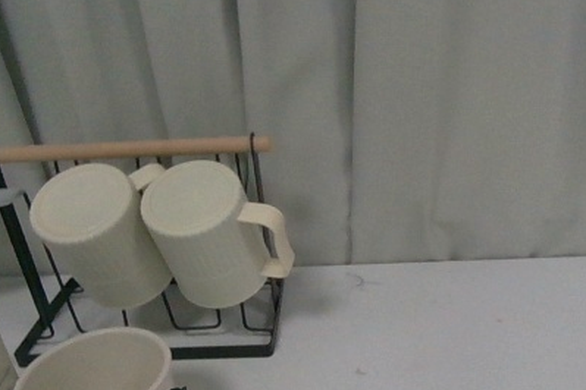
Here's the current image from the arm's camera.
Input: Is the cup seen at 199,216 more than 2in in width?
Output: Yes.
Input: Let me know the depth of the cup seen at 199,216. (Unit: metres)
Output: 0.412
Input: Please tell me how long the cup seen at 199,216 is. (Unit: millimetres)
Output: 117
